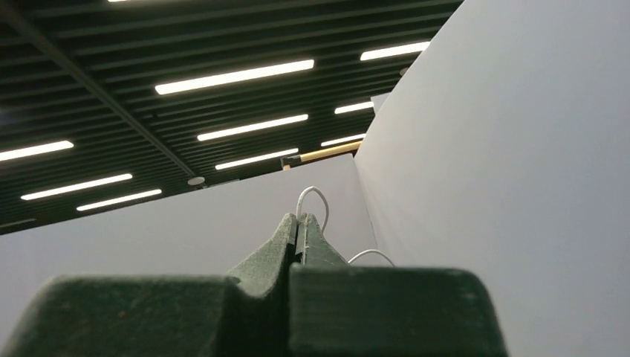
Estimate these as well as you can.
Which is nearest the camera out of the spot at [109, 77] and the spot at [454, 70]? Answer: The spot at [454, 70].
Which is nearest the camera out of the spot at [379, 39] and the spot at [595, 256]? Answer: The spot at [595, 256].
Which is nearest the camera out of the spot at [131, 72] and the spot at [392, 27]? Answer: The spot at [131, 72].
